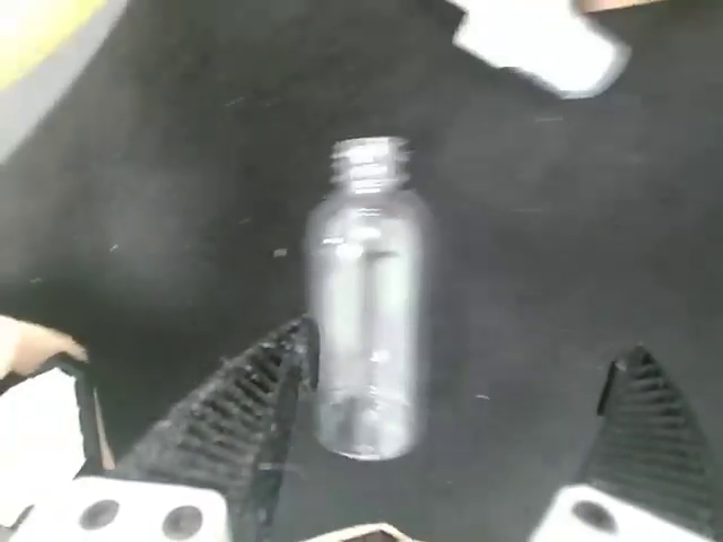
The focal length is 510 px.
In camera coordinates, pixel (355, 491) has a depth of 25.1 cm.
The estimated distance from pixel (355, 491) to pixel (537, 262) is 14.1 cm.
The camera is separated from pixel (537, 262) by 20.3 cm.
From the viewpoint of this photo, pixel (434, 271) is 20.6 cm away.
Relative to the camera, pixel (334, 94) sits at a depth of 18.2 cm.
The distance from pixel (334, 94) to pixel (700, 61) is 12.5 cm.
In camera coordinates, pixel (688, 233) has a depth of 19.6 cm.
